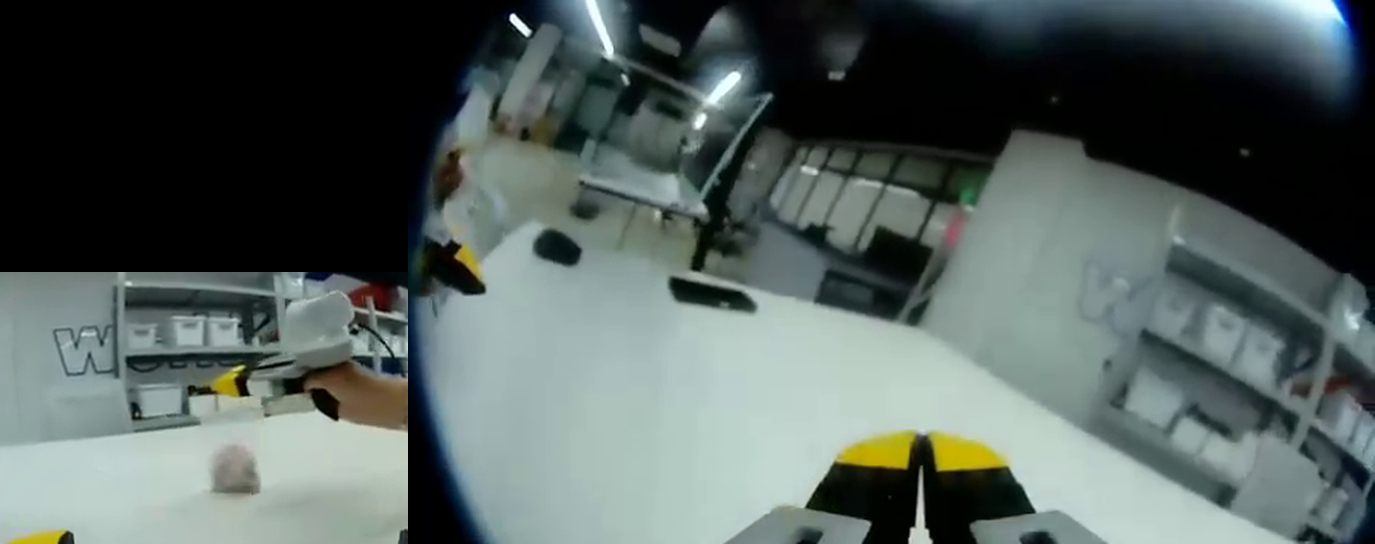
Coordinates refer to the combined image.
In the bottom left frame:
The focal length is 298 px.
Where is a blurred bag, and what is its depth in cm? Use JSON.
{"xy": [236, 469], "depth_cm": 38.8}
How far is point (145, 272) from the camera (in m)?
2.857
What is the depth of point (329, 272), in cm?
411.1
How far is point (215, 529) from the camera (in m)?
0.284
